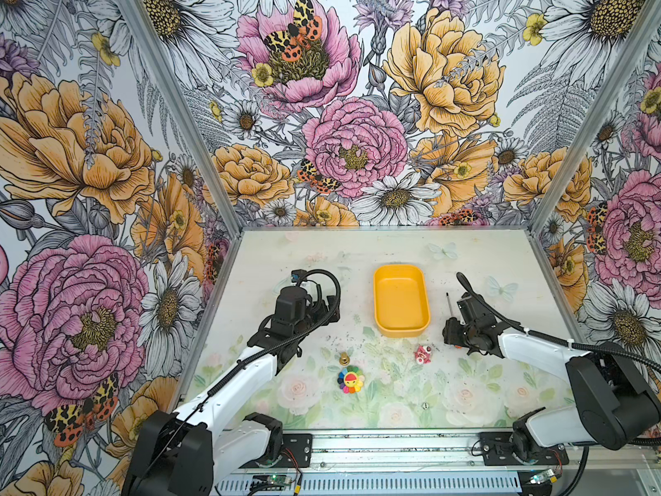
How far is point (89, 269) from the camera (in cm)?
62.7
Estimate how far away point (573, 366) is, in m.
0.46
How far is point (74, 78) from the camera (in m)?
0.59
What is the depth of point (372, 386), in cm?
85.8
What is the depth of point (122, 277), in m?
0.71
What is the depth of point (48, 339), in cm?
54.8
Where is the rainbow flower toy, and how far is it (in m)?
(350, 378), 0.851 m
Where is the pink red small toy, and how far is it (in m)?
(422, 354), 0.864 m
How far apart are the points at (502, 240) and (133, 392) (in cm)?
123.2
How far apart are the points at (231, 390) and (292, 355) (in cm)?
15.8
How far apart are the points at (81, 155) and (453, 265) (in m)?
1.03
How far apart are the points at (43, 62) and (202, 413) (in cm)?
65.0
